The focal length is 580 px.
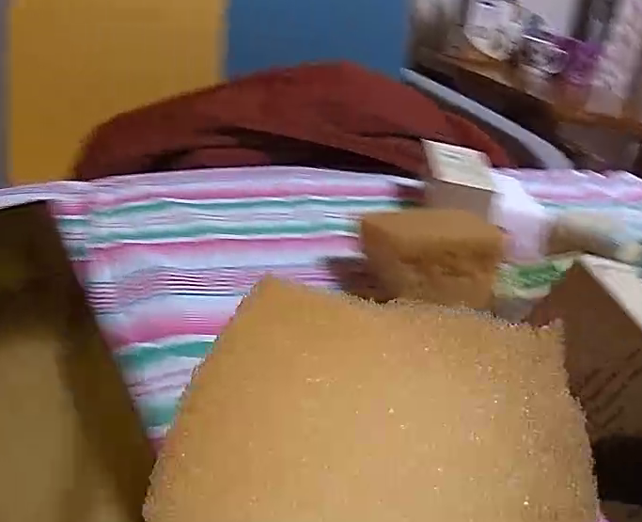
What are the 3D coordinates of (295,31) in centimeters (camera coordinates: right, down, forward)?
(-5.2, -41.9, 99.8)

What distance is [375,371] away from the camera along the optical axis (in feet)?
0.331

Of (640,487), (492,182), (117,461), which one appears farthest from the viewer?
(492,182)

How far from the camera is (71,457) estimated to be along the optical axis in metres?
0.224

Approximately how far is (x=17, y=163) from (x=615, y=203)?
903 millimetres

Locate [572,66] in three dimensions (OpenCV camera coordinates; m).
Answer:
(0.641, -0.533, 1.361)

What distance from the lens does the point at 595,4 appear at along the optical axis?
1492 mm

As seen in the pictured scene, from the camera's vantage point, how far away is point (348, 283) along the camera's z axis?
0.373 m

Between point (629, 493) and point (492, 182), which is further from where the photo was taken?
point (492, 182)

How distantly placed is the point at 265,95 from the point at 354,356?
53.2cm

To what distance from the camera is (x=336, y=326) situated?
111mm

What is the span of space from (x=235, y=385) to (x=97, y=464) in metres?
0.162

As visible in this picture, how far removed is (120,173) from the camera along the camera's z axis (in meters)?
0.574

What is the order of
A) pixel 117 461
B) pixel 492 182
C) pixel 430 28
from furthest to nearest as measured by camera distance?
pixel 430 28 → pixel 492 182 → pixel 117 461

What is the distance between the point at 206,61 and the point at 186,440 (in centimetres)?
96.2

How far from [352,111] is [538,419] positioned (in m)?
0.520

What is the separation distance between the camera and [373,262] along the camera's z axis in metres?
0.350

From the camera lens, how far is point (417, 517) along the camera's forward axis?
0.251 feet

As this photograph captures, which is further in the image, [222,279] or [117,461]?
[222,279]

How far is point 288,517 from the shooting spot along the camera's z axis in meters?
0.076

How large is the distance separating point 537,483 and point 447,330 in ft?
0.122

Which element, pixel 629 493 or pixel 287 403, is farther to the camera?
pixel 629 493

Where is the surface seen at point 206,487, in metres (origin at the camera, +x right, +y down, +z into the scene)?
(-0.017, 0.033, 0.080)
